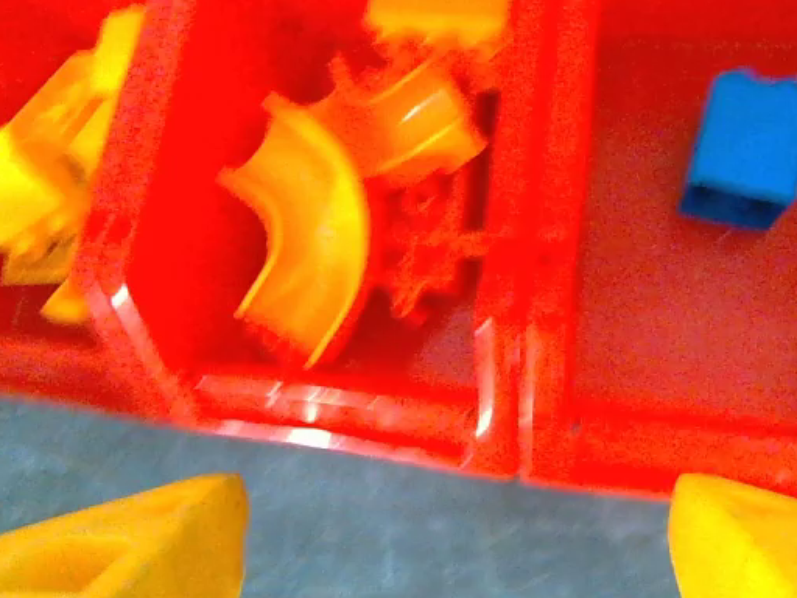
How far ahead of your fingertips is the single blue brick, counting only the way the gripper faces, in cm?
Around 12.0 centimetres to go.
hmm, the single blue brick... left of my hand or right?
Going by the photo, right.
